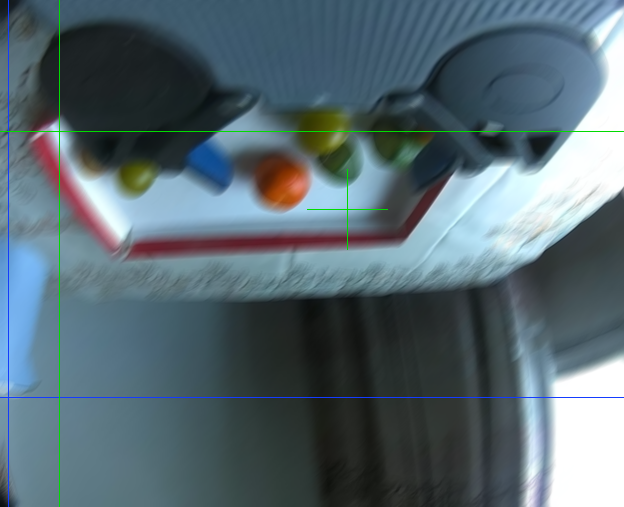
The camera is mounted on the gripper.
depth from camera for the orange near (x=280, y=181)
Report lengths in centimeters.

20.9

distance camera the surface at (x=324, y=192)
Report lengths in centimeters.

26.9

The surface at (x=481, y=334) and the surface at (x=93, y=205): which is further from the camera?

surface at (x=481, y=334)

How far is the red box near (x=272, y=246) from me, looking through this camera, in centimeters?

29.5

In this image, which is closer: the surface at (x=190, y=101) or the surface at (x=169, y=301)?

surface at (x=190, y=101)

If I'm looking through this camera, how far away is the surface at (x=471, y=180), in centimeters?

26.2

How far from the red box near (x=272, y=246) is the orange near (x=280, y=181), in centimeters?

9.9

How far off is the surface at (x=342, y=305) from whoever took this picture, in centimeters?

114.4

